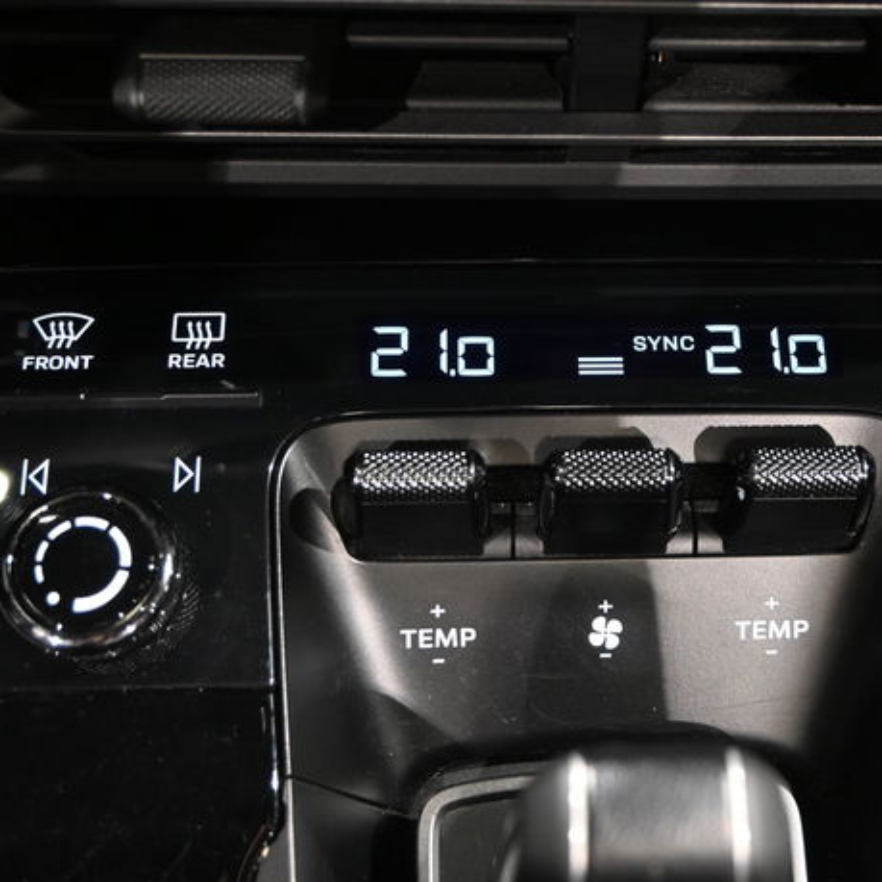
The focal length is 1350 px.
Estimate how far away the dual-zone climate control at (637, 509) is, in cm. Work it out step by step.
Edge pixels: (333, 499), (871, 499)
True span: about 12.6 cm
Span in the image = 871 - 333 = 538 px
Distance from the camera = focal length * true span / span in the image = 1350 * 12.6 / 538 = 31.6 cm
